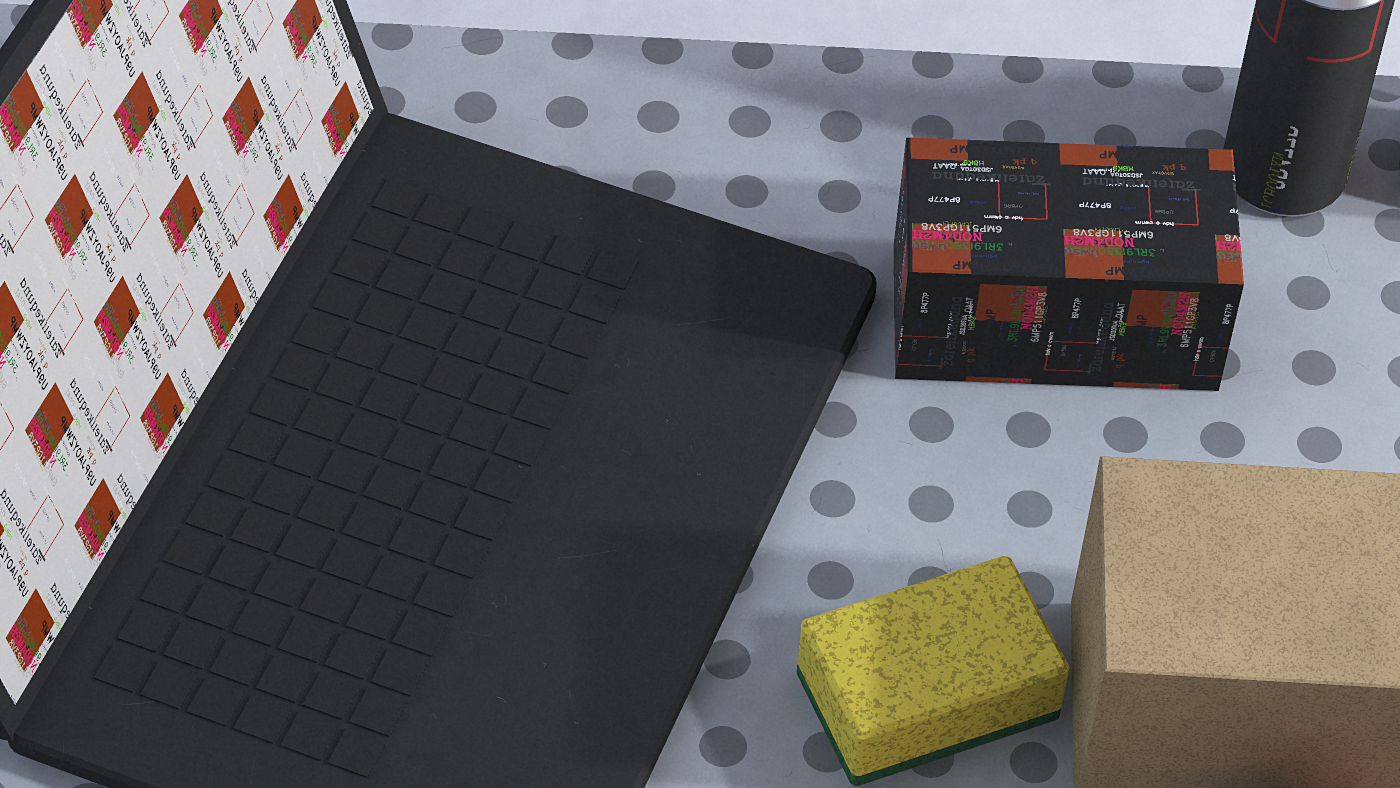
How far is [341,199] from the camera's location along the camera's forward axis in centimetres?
153.9

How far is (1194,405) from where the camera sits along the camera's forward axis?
1.505 meters

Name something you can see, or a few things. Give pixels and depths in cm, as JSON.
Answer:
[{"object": "sponge", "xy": [931, 670], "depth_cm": 138.3}]

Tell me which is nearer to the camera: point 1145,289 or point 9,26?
point 1145,289

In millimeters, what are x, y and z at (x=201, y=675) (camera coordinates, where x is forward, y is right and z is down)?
(1399, -185, 104)

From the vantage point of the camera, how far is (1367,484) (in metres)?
1.365

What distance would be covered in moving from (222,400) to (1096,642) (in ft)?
1.193

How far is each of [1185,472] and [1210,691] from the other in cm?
8.8

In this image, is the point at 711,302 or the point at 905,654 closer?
the point at 905,654

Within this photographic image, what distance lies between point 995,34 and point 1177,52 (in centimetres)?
12.5

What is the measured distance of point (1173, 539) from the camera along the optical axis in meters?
1.347

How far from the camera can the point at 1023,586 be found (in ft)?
4.618

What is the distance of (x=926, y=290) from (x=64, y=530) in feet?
1.122

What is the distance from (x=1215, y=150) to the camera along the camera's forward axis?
149.4cm

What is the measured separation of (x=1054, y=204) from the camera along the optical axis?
147.5 centimetres

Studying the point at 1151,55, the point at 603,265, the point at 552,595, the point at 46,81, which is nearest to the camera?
the point at 46,81

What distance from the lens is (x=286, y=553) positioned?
143.2cm

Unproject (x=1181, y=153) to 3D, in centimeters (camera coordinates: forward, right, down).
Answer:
(149.3, 19.0, -9.5)
